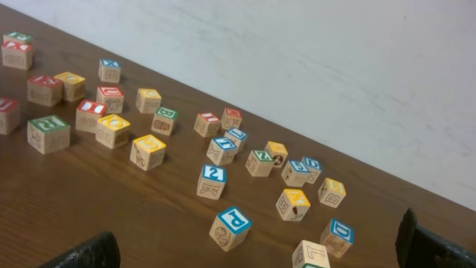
Query: Estimate the straight-line distance from the gripper tips to the cube near [232, 223]. Report lengths in m. Reply in plain English.
Result: The straight-line distance between the gripper tips and the cube near [232, 223] is 0.201 meters.
